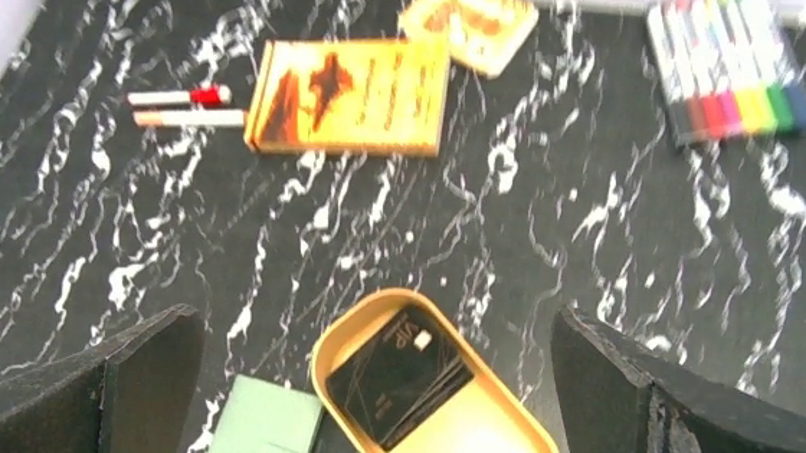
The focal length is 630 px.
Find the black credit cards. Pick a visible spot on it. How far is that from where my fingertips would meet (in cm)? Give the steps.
Where the fingertips would meet: at (372, 320), depth ≈ 14.9 cm
Black credit cards: at (397, 376), depth ≈ 44.2 cm
Ahead = object depth − fingertip depth = 44.2 − 14.9 = 29.3 cm
Right of the fingertips ≈ 0.2 cm
Down from the fingertips ≈ 7.4 cm
Total distance = √(ahead² + right² + down²) = √(29.3² + 0.2² + 7.4²) = 30.2 cm
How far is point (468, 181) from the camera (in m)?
0.525
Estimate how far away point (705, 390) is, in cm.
9.1
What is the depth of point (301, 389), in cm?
48.2
